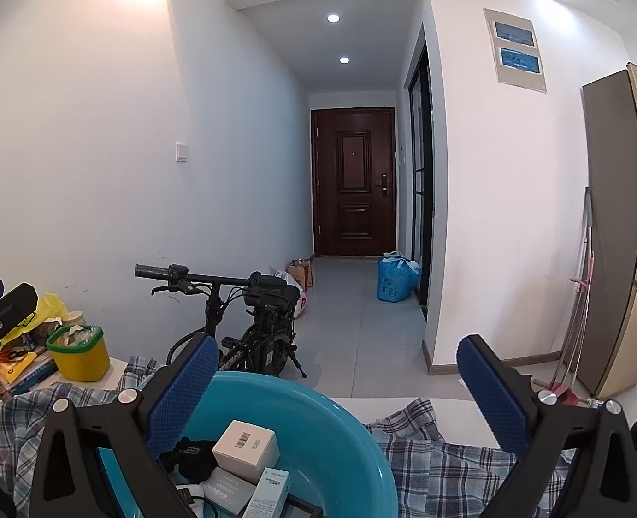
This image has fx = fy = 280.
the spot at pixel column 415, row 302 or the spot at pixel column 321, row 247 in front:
the spot at pixel column 415, row 302
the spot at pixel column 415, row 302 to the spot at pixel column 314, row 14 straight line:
8.6ft
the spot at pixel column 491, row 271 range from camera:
4.2ft
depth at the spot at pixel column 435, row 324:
4.9ft
